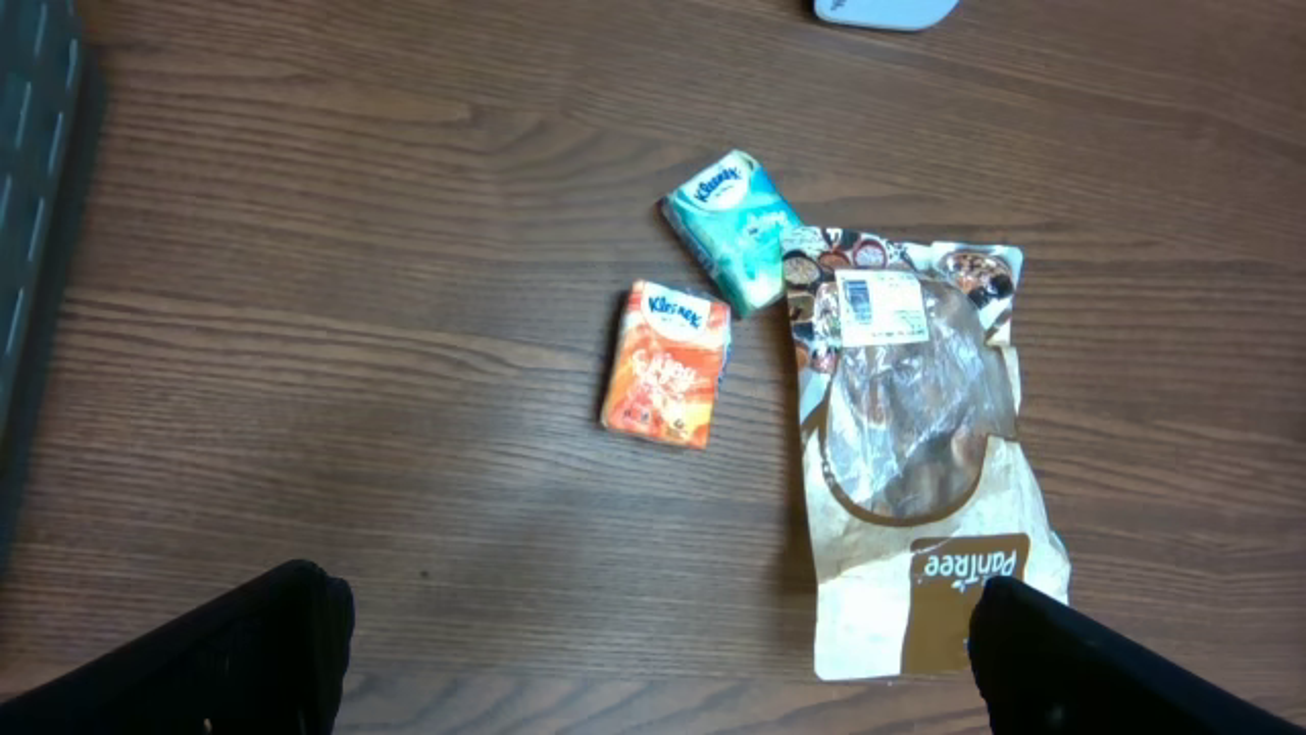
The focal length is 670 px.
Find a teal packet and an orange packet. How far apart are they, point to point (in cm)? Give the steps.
Teal packet: pixel (727, 213), depth ≈ 33.8 cm
Orange packet: pixel (674, 344), depth ≈ 31.9 cm
Difference in the image plane ≈ 7.3 cm
Depth difference = 33.8 − 31.9 = 1.9 cm
Straight-line distance = √(difference in the image plane² + depth difference²) = √(7.3² + 1.9²) = 7.5 cm
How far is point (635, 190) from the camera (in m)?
0.358
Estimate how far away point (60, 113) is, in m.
0.273
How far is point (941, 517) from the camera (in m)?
0.322
